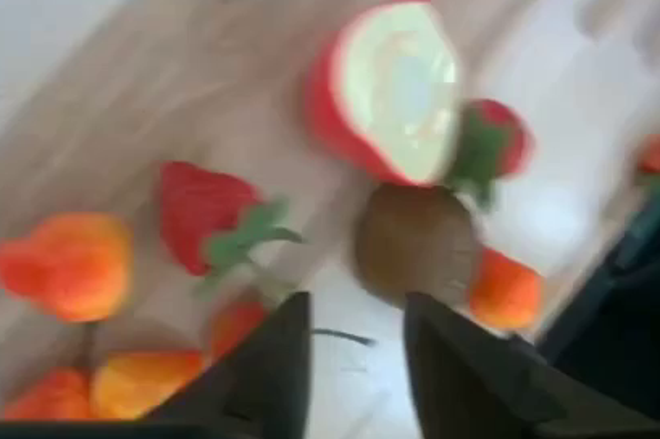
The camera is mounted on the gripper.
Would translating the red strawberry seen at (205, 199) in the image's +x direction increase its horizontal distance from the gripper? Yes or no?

No.

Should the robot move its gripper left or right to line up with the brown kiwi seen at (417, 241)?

Right.

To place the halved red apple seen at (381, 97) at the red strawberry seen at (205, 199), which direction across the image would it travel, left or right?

Left.

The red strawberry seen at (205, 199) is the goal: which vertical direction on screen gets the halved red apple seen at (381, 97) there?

Down.

